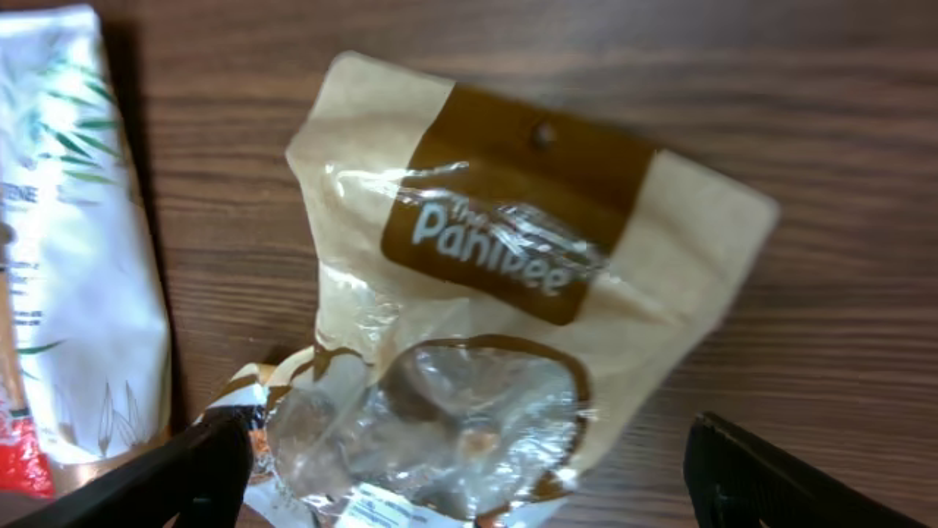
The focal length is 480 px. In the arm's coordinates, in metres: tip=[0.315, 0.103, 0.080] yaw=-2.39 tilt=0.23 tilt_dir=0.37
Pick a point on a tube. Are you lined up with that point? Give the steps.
Tube: pixel (74, 251)
Where the gripper would land: (504, 313)
Error right in the image ≈ -0.176 m
Error up in the image ≈ 0.004 m
Image right, in the arm's axes = (cos(yaw), sin(yaw)) = (cos(-2.39), sin(-2.39)) = (-0.731, -0.683)
Image up, in the arm's axes = (-sin(yaw), cos(yaw)) = (0.683, -0.731)
Move = error right * image right + error up * image up = -0.176 * (-0.731, -0.683) + 0.004 * (0.683, -0.731) = (0.131, 0.117) m
Goal = tip + move = (0.315, 0.103) + (0.131, 0.117) = (0.446, 0.220) m
Length of the move = sqrt(0.131^2 + 0.117^2) = 0.176 m
Lined up (within 0.02 m)? 0.176 >= 0.02, so no
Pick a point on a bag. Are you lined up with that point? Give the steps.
Bag: pixel (499, 279)
Where the gripper would land: (504, 313)
Error right in the image ≈ -0.002 m
Error up in the image ≈ 0.010 m
Image right, in the arm's axes = (cos(yaw), sin(yaw)) = (cos(-2.39), sin(-2.39)) = (-0.731, -0.683)
Image up, in the arm's axes = (-sin(yaw), cos(yaw)) = (0.683, -0.731)
Move = error right * image right + error up * image up = -0.002 * (-0.731, -0.683) + 0.010 * (0.683, -0.731) = (0.008, -0.006) m
Goal = tip + move = (0.315, 0.103) + (0.008, -0.006) = (0.323, 0.097) m
Length of the move = sqrt(0.008^2 + (-0.006)^2) = 0.010 m
Lined up (within 0.02 m)? 0.010 < 0.02, so yes
